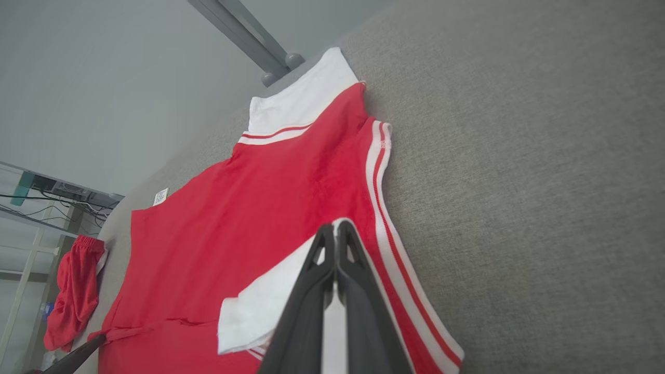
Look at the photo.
From the camera's point of view, which is nearer: point [93, 120] or point [106, 282]?
Answer:
Point [106, 282].
How far does point [106, 282] sit from point [160, 145]? Use cm. No need to be exact.
Answer:
53 cm.
Now find how far point [103, 192] is from point [217, 225]. Use cm. No need to be exact.
Answer:
115 cm.
Point [103, 192]: more than 80 cm from the lens or not? Yes or no?
Answer:
Yes.
Compute the depth of point [283, 204] in camera coordinates. Use cm. No need to be exact.
Answer:
21 cm.
Point [217, 225] is how far from the camera? Use cm. No need to be exact.
Answer:
25 cm.
What distance is point [160, 145] from the camera at? Use cm. No need to be exact.
Answer:
80 cm.
